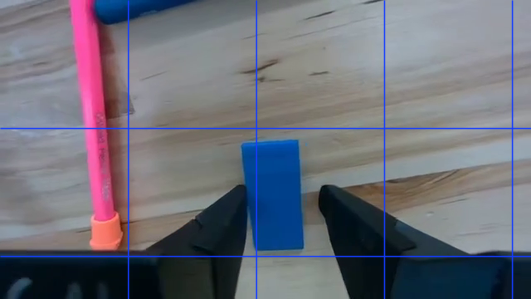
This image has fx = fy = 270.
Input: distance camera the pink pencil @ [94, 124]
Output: 9.2 centimeters.
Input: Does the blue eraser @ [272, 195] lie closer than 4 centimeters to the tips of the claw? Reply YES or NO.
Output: YES.
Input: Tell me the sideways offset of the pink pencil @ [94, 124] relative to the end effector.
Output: 7.0 centimeters left.
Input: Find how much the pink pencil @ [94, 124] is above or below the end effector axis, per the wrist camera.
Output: 3.3 centimeters up.
